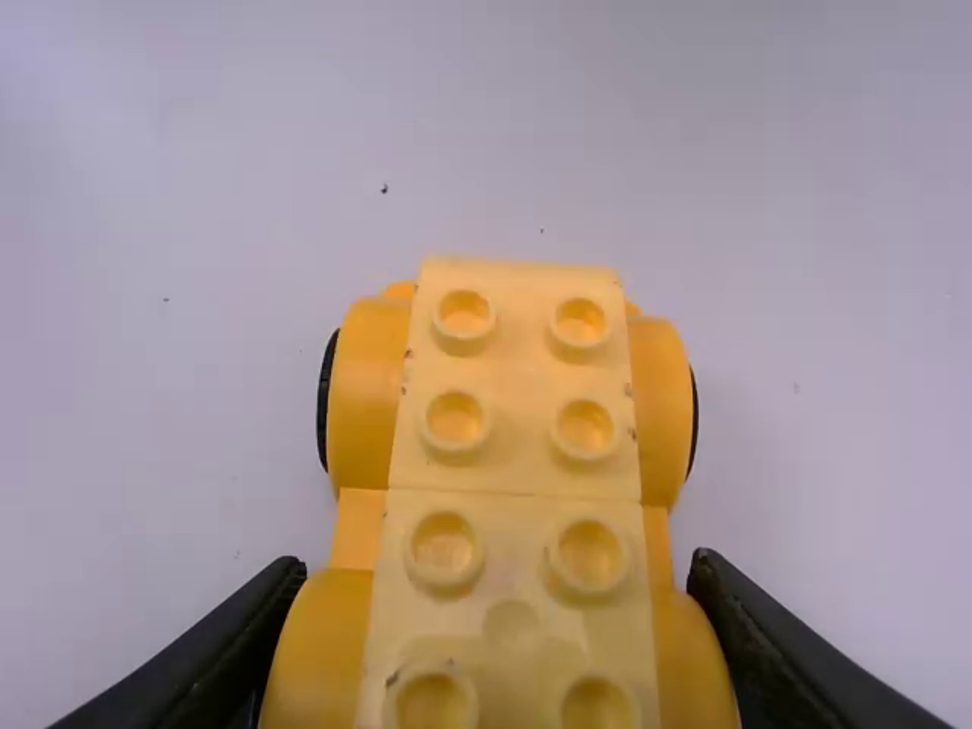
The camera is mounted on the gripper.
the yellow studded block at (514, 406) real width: 3 cm.
